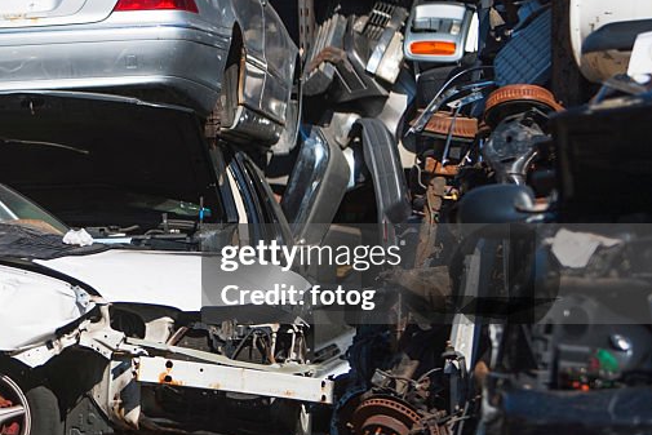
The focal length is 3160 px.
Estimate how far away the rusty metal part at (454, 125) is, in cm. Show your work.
Edge pixels: (426, 122), (478, 130)
Actual size ≈ 31.3 cm
Apparent size = √((478 − 426)² + (130 − 122)²) = 53 px
Depth = focal length × actual size ÷ apparent size = 3160 × 31.3 ÷ 53 = 1866.2 cm
